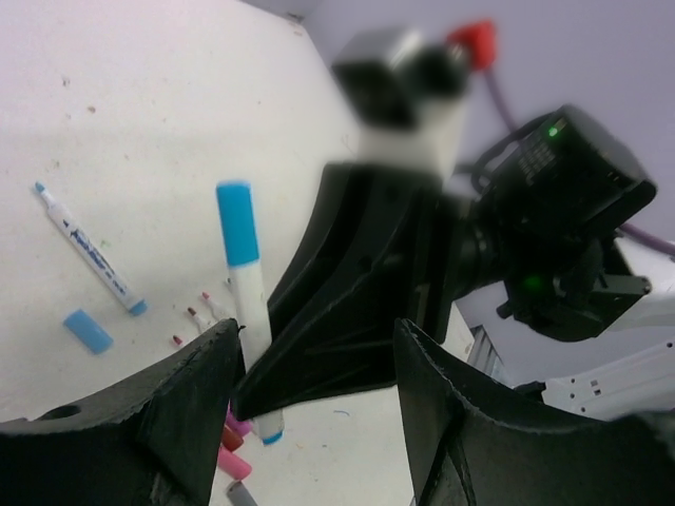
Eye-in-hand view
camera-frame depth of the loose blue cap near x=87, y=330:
27 centimetres.
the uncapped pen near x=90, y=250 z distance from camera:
29 centimetres.
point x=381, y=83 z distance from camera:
18 centimetres.
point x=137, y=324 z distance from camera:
30 centimetres.
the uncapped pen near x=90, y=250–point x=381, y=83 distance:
23 centimetres.
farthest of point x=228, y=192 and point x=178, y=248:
Point x=178, y=248.
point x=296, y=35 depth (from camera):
75 centimetres.
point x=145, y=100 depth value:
39 centimetres.
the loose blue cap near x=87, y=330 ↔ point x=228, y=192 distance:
19 centimetres.
